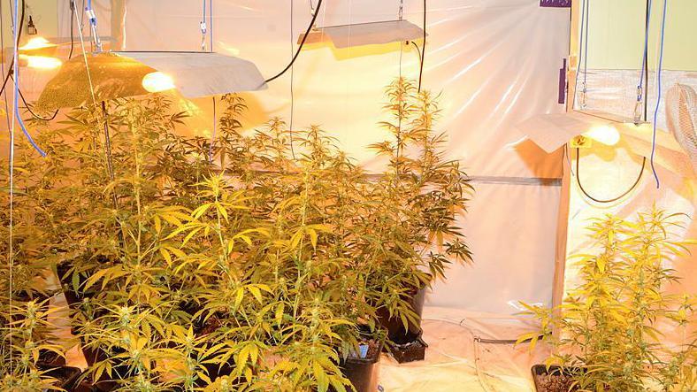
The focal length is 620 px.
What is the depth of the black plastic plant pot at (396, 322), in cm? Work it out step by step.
Opposite edges: (378, 318), (425, 294)
True size: about 29.0 cm
Apparent size = sqrt((425 - 378)^2 + (318 - 294)^2) = 53 px
Depth = focal length * true size / apparent size = 620 * 29.0 / 53 = 339.2 cm
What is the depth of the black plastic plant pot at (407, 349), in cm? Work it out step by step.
Opposite edges: (392, 357), (427, 345)
True size: about 20.3 cm
Apparent size = sqrt((427 - 392)^2 + (357 - 345)^2) = 37 px
Depth = focal length * true size / apparent size = 620 * 20.3 / 37 = 340.2 cm
